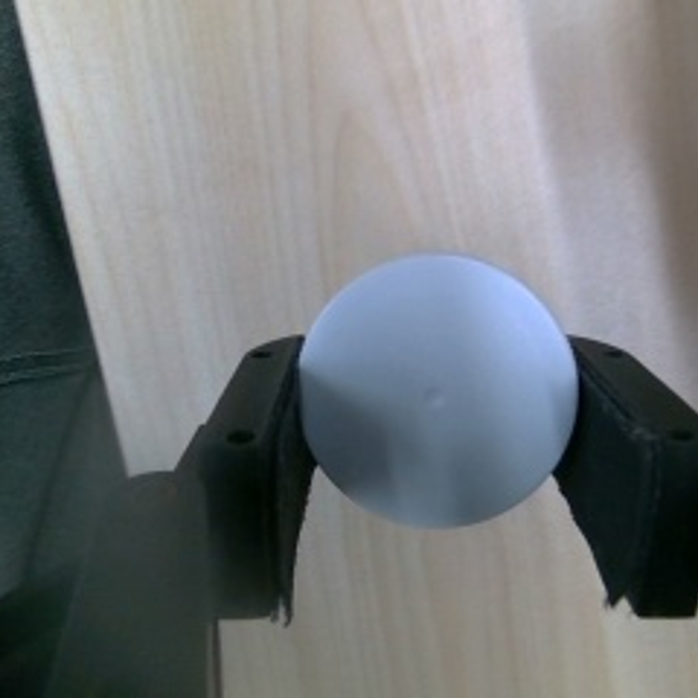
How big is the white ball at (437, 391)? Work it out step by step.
Physical span ~ 3.9 cm
Opposite edges: (303, 391), (577, 391)
Span in pixels = 577 - 303 = 274 px
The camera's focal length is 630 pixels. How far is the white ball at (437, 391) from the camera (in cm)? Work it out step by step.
Depth = focal length * physical span / span in pixels = 630 * 3.9 / 274 = 9.0 cm
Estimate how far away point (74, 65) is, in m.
0.144
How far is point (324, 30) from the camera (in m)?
0.136
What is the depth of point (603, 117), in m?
0.132
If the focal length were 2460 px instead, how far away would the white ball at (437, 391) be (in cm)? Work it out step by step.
Depth = focal length * physical span / span in pixels = 2460 * 3.9 / 274 = 35.0 cm
